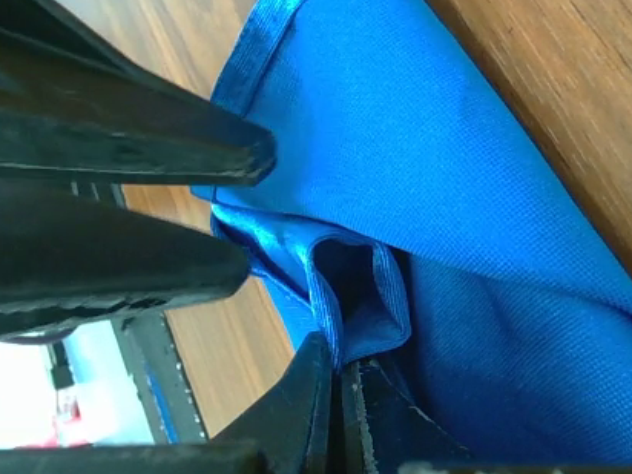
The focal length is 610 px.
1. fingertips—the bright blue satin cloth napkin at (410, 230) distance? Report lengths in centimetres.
5.9 centimetres
